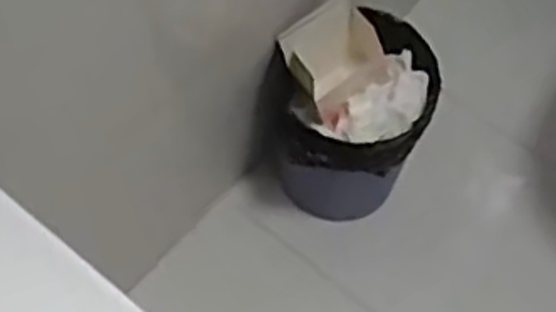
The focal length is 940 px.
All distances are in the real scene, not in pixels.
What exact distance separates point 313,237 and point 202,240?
207mm

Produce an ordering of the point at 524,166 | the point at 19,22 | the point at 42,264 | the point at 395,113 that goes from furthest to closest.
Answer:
the point at 524,166, the point at 19,22, the point at 395,113, the point at 42,264

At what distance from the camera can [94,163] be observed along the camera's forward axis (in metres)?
1.57

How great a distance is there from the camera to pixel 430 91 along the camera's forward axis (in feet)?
4.56

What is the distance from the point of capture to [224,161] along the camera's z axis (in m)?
1.54

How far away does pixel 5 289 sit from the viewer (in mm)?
503

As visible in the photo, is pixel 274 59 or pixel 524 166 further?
pixel 524 166

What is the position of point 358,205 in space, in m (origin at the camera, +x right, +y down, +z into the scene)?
(0.127, 0.078, 1.475)

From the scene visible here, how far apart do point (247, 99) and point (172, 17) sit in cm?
17.8

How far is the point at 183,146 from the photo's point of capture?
1548mm

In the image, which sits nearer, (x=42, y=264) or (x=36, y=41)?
(x=42, y=264)

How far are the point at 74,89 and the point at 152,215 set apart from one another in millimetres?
243

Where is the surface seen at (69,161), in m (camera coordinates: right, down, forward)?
(-0.345, 0.009, 1.571)

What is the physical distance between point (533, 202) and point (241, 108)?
0.59 metres

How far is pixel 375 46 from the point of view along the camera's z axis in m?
1.46

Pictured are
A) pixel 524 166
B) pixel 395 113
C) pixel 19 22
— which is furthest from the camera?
pixel 524 166

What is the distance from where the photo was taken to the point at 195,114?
5.029 feet

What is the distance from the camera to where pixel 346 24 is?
4.627 ft

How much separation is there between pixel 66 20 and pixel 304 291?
0.58 meters

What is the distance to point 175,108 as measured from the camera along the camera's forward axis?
1.53 meters

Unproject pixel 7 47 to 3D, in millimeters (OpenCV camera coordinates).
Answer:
(-439, -176, 1536)

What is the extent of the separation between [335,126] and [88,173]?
44.5 cm

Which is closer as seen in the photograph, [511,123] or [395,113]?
[395,113]
